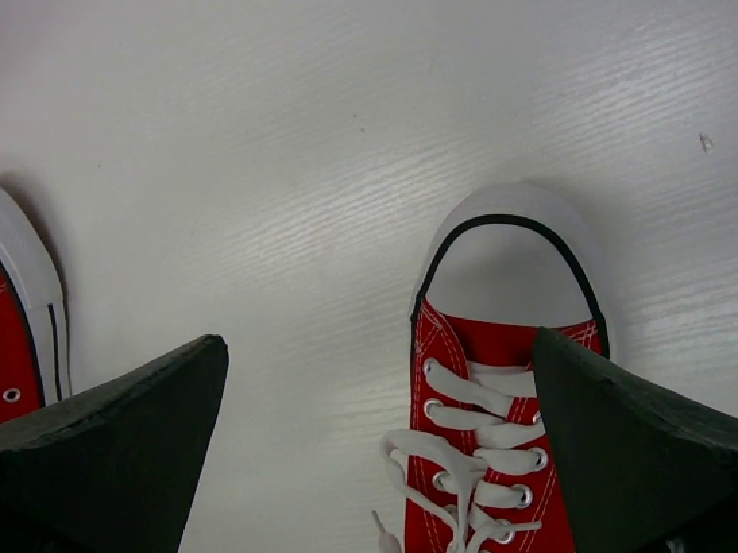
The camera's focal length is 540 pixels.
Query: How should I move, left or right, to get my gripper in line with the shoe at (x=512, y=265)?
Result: Right
